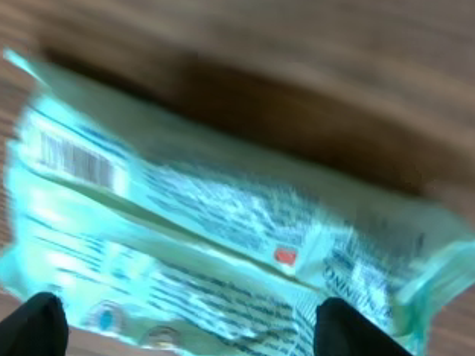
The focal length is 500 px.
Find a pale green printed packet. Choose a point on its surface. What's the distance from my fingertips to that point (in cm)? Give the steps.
Where the fingertips would meet: at (192, 320), depth ≈ 9.5 cm
Pale green printed packet: at (192, 235), depth ≈ 12.7 cm
Forward = object depth - fingertip depth = 12.7 - 9.5 = 3.2 cm
Right of the fingertips ≈ 0.0 cm
Down from the fingertips ≈ -1.0 cm
Total distance = √(forward² + right² + down²) = √(3.2² + 0.0² + (-1.0)²) = 3.4 cm
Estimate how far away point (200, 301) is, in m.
0.133
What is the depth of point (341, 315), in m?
0.082
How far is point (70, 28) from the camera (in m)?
0.133
